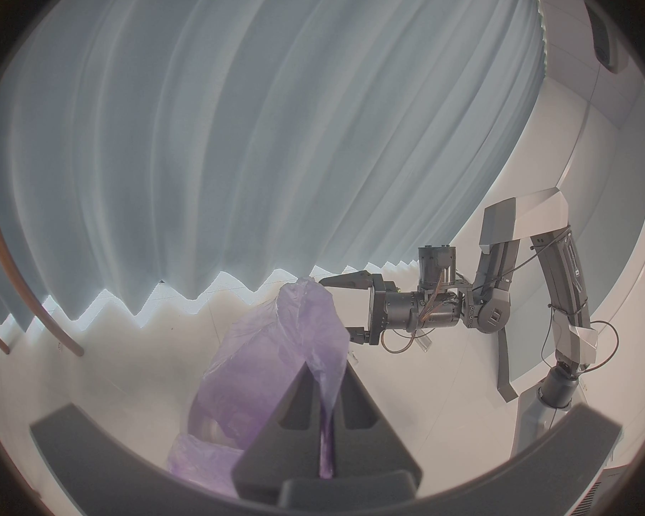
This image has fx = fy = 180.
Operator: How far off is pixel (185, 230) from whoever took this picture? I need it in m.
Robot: 0.351 meters.
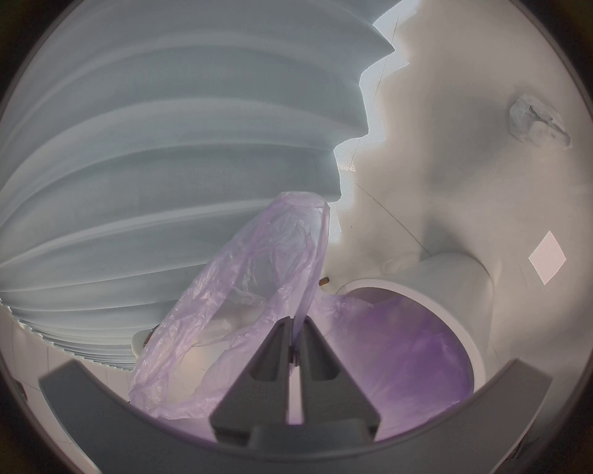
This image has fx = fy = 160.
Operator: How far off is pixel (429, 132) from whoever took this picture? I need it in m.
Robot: 0.221 meters.
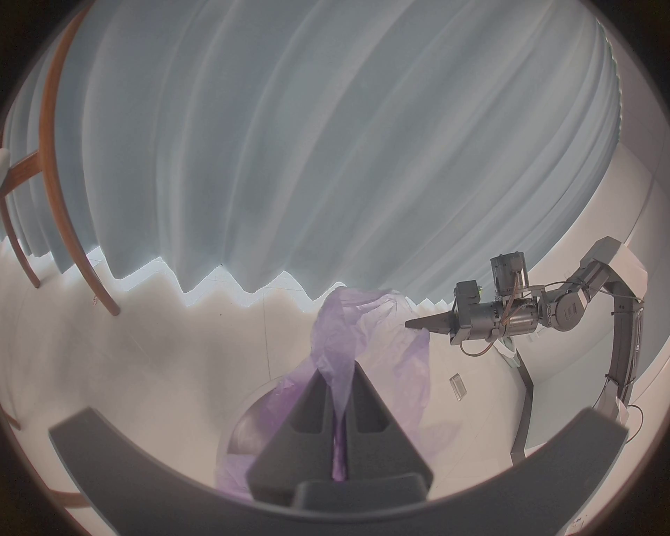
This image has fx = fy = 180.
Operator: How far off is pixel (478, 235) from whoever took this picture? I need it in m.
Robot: 0.600 meters.
